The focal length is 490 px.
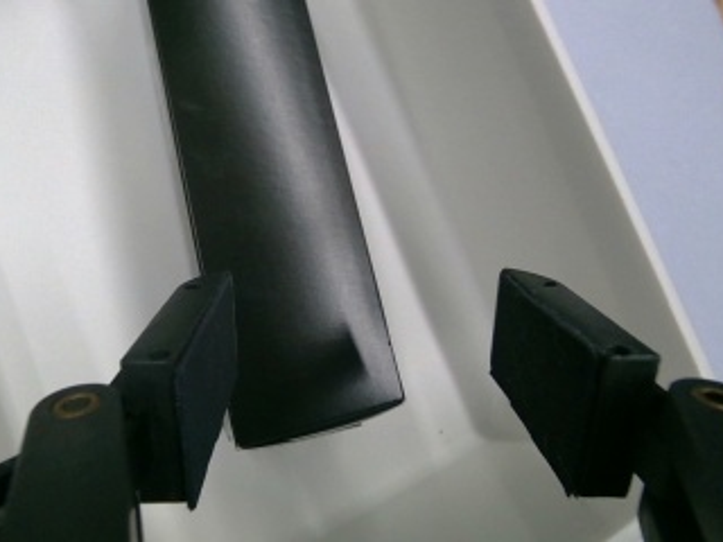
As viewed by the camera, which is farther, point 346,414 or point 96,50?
point 96,50

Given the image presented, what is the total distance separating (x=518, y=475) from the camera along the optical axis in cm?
20.5

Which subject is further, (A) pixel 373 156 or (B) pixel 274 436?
(A) pixel 373 156

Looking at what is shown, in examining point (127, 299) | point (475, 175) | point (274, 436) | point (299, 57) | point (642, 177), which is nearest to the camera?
point (274, 436)

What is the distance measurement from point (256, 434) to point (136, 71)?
15.0cm

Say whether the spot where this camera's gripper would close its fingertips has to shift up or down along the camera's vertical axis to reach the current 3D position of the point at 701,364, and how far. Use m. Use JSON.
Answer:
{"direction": "down", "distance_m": 0.019}

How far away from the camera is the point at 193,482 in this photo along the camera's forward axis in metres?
0.07

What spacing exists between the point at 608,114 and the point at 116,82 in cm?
25.1

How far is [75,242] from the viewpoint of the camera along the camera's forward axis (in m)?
0.17

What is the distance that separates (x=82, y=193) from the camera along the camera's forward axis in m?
0.17

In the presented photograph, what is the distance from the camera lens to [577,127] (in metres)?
0.16

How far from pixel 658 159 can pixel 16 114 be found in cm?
31.5

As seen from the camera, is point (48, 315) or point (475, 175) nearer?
point (48, 315)

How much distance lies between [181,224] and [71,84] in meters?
0.07

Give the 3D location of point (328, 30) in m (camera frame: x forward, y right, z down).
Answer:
(0.220, -0.015, -0.108)

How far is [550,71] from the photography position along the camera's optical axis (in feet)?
0.52

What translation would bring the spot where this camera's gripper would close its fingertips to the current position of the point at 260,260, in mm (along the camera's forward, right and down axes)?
(20, -28, -11)

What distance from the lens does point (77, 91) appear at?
17.8cm

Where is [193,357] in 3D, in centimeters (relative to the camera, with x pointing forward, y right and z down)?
(7.1, -2.5, 1.3)

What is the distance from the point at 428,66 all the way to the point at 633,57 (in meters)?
0.17

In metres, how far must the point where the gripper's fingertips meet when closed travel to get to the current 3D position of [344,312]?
0.03

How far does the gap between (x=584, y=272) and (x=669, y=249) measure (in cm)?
14.0

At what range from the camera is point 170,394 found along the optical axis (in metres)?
0.07

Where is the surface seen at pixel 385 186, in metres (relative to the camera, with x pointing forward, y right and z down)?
(0.217, 0.010, -0.037)

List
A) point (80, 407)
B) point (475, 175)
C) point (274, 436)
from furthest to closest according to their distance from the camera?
point (475, 175)
point (274, 436)
point (80, 407)

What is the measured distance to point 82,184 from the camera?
0.17 m

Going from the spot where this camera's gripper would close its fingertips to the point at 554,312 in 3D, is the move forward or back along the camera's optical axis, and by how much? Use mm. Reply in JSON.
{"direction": "back", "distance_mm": 30}
